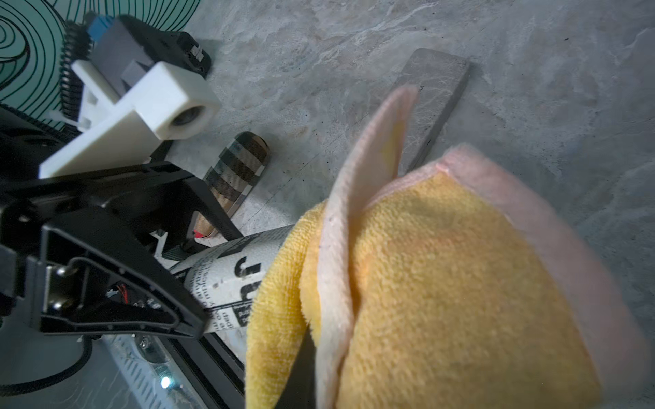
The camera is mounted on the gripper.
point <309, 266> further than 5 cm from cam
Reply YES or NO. YES
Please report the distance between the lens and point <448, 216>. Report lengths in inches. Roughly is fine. ~3 in
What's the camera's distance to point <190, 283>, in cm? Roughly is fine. ~13 cm
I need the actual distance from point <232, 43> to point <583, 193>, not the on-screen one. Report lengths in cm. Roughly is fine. ~58 cm
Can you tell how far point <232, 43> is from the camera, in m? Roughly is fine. ~0.47 m
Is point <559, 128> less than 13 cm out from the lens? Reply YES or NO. NO
